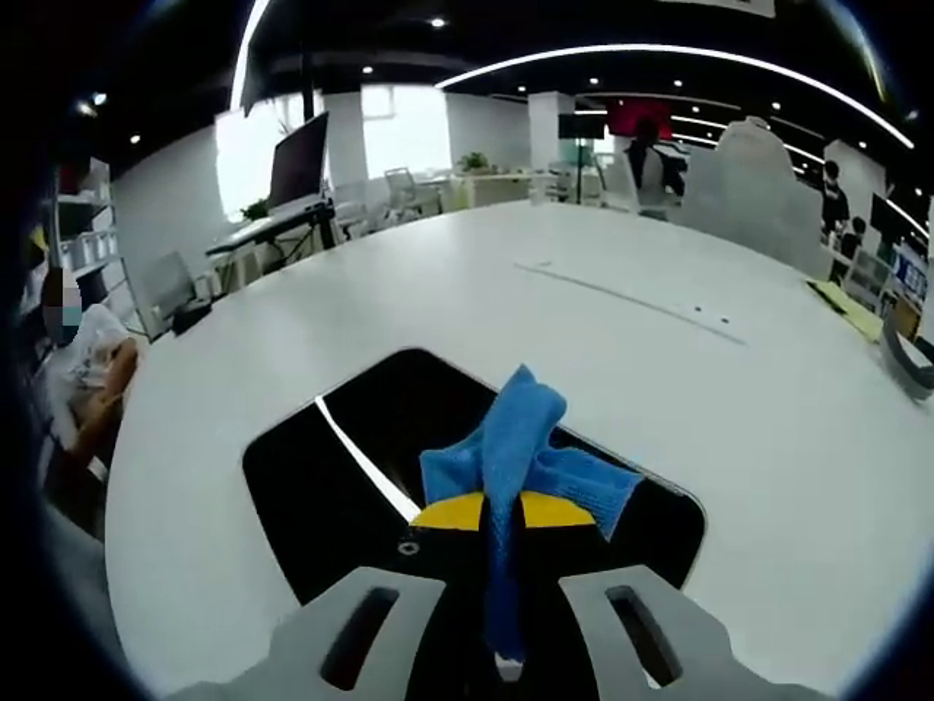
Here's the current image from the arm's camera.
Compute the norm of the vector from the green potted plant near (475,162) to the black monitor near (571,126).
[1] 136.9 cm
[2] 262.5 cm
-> 1
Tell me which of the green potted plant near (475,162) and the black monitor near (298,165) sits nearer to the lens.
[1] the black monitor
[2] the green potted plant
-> 1
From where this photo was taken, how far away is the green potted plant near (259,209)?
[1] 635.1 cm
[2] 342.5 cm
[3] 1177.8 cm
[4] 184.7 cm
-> 4
